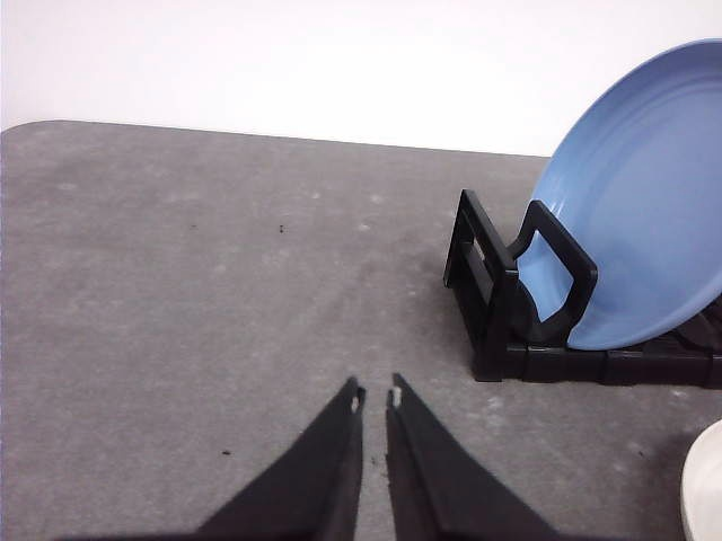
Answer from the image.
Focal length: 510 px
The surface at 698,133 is 0.144 m above the work surface.
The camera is 0.212 m above the work surface.
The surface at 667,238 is 0.090 m above the work surface.
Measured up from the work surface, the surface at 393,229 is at 0.000 m.
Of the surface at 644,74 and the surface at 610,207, the surface at 644,74 is higher.
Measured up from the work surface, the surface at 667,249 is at 0.085 m.
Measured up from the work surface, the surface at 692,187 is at 0.119 m.
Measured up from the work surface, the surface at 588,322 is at 0.035 m.
